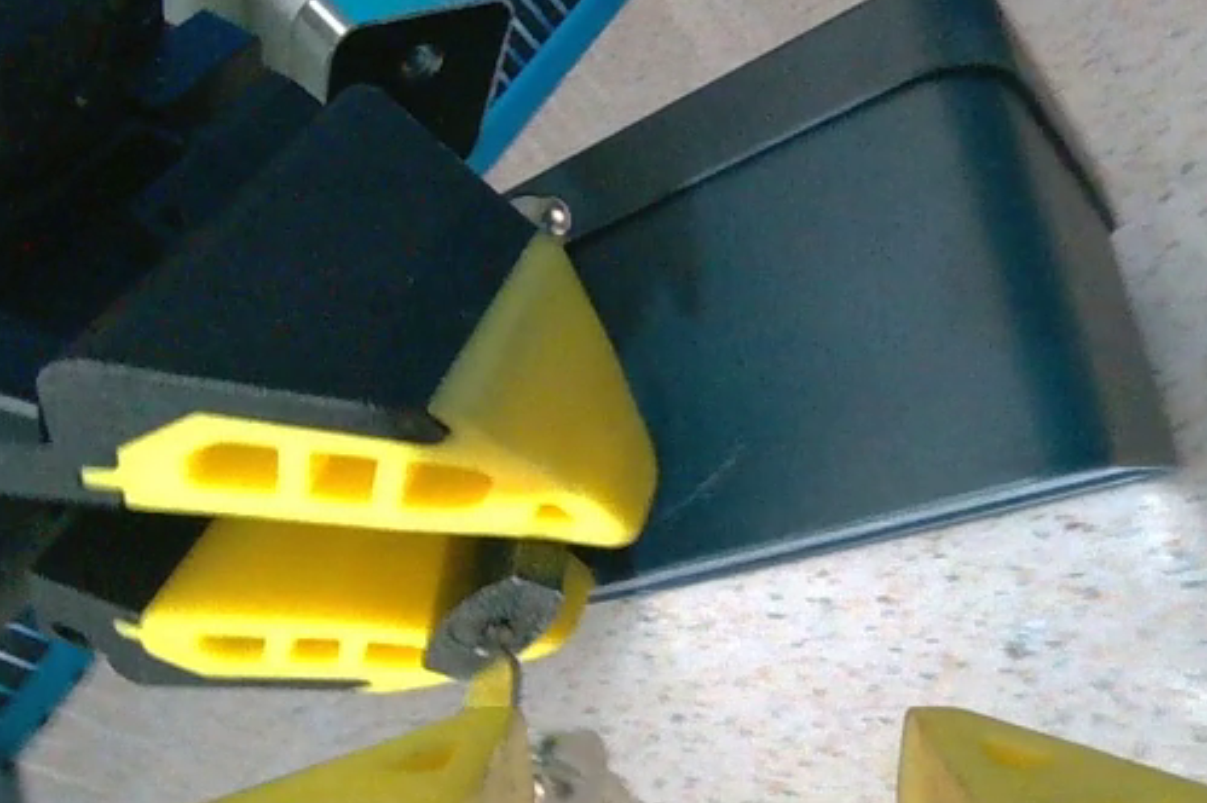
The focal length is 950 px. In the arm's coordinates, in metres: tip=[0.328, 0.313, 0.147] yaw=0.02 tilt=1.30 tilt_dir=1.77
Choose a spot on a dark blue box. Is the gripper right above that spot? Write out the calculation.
Dark blue box: pixel (864, 349)
Going straight down, the gripper lands: below the image
Error right in the image ≈ 0.019 m
Error up in the image ≈ 0.061 m
Image right, in the arm's axes = (cos(yaw), sin(yaw)) = (cos(0.02), sin(0.02)) = (1.000, 0.020)
Image up, in the arm's axes = (-sin(yaw), cos(yaw)) = (-0.020, 1.000)
Move = error right × image right + error up × image up = 0.019 × (1.000, 0.020) + 0.061 × (-0.020, 1.000) = (0.018, 0.061) m
Target = tip + move = (0.328, 0.313) + (0.018, 0.061) = (0.346, 0.374) m
Length of the move = √(0.018² + 0.061²) = 0.064 m
Lined up (within 0.02 m)? 0.064 ≥ 0.02, so no
